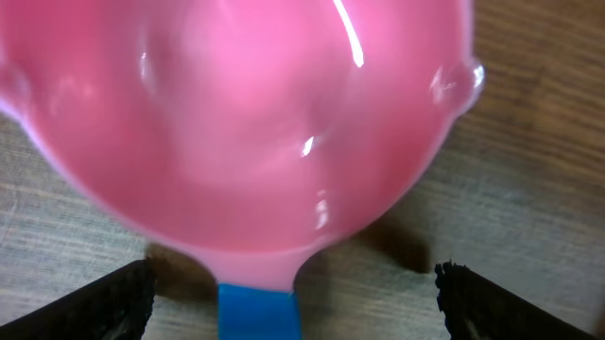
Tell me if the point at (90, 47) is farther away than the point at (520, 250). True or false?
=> false
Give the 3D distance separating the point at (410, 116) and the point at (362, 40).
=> about 2.4 centimetres
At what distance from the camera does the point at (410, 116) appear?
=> about 8.4 centimetres
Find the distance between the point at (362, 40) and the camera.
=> about 8.1 centimetres
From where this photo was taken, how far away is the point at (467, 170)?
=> about 9.6 centimetres
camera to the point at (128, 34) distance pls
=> about 7.7 centimetres
